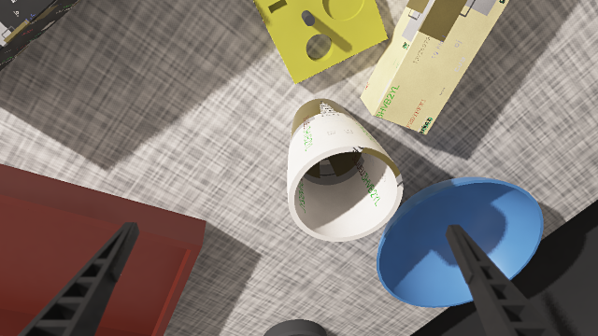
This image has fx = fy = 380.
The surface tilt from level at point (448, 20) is 0 deg.
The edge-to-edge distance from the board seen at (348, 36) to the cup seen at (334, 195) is 0.021 m.
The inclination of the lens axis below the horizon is 58 deg.
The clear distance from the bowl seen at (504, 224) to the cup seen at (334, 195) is 0.067 m.
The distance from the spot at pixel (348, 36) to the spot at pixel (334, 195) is 0.128 m.
